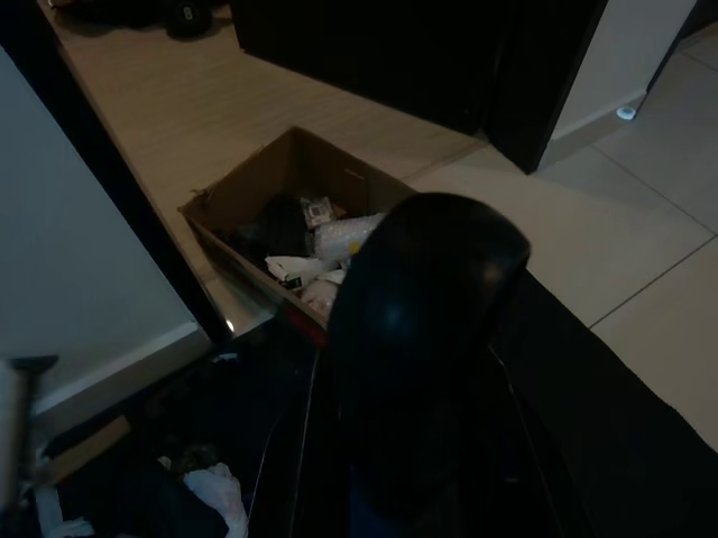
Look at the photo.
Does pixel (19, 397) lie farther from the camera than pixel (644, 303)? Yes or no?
No
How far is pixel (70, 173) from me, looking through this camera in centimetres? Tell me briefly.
Roughly 46.9 centimeters.
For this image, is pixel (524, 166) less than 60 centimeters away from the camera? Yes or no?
No
